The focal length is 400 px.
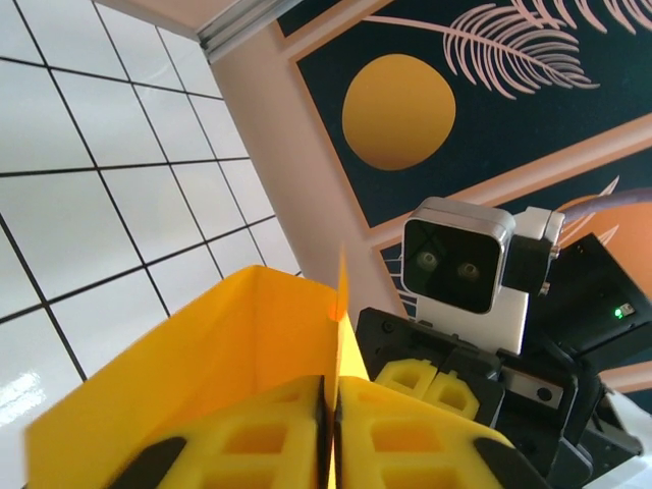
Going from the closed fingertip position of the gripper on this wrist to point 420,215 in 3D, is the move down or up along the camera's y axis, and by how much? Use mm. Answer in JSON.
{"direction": "up", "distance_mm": 48}

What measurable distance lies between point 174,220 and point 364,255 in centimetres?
36.2

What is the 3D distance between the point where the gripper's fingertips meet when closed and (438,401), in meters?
0.081

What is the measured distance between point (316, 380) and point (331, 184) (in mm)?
632

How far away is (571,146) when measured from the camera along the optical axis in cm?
57.9

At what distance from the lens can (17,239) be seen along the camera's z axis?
28.8 centimetres

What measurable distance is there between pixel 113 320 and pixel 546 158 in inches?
23.60

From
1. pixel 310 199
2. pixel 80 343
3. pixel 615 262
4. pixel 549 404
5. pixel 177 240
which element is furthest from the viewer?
pixel 310 199

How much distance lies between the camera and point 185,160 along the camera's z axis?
0.495m

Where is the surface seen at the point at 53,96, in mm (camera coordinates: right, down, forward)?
(-243, -135, 357)

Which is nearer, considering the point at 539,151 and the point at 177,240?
the point at 177,240

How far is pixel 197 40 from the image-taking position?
2.138 ft

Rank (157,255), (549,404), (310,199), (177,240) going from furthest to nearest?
(310,199)
(177,240)
(157,255)
(549,404)

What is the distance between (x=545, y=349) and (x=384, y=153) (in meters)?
0.487

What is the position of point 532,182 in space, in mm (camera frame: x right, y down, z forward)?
(315, -97, 606)

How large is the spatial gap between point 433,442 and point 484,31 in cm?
66.0

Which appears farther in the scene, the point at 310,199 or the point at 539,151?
the point at 310,199

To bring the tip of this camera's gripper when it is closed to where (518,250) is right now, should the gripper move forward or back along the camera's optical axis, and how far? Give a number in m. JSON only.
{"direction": "forward", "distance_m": 0.069}

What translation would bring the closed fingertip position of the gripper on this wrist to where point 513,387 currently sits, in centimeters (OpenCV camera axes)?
(8.5, 3.0, 8.9)

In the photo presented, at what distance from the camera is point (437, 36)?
1.983ft

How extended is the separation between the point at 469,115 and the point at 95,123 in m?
0.506

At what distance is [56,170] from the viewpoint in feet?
1.099

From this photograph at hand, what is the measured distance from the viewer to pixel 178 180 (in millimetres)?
470

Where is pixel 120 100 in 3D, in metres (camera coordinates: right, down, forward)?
(-0.220, -0.158, 0.431)

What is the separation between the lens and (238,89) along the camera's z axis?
715mm

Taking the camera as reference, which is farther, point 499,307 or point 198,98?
point 198,98

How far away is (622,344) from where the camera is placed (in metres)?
0.222
